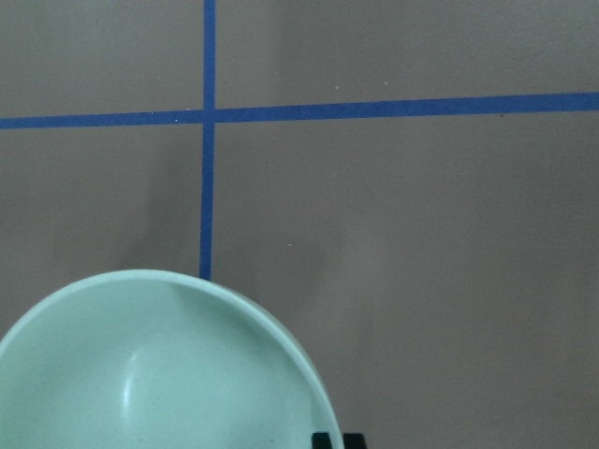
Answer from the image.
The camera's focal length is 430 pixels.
What's the range from the camera to the surface at x=367, y=362? No need to be exact. Reply in plain English.
Answer: I'd estimate 0.29 m.
What's the range from the camera to the surface at x=309, y=304? No need to be exact. Reply in plain English.
Answer: I'd estimate 0.30 m.
What's the range from the camera to the surface at x=136, y=274? No need to be exact. Reply in plain English.
Answer: I'd estimate 0.17 m.
What's the range from the camera to the surface at x=130, y=97? No need to be exact. Reply in plain English.
Answer: I'd estimate 0.35 m.
What's the range from the camera to the surface at x=181, y=251? No need to be exact. Reply in plain English.
Answer: I'd estimate 0.34 m.
